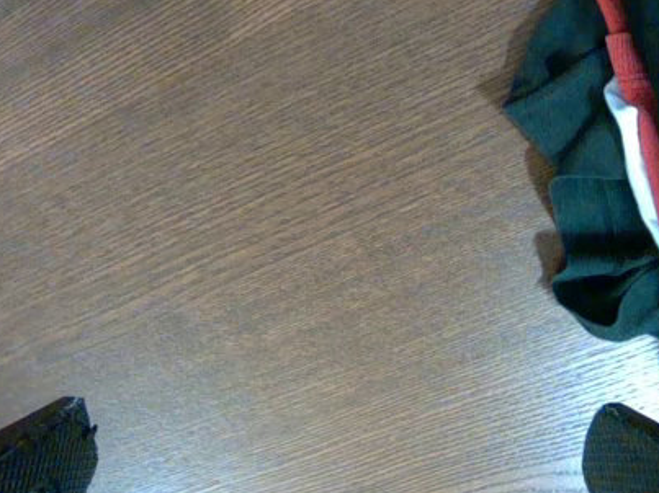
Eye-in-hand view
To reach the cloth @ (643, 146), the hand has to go right.
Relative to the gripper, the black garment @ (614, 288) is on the right.
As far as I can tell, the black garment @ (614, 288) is 23.9 cm from the camera.
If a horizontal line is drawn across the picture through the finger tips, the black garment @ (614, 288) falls above it.
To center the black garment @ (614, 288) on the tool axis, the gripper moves 12.3 cm right and 5.0 cm down.
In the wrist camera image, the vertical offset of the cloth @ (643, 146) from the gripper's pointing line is 1.4 cm up.
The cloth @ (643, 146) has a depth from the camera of 21.9 cm.
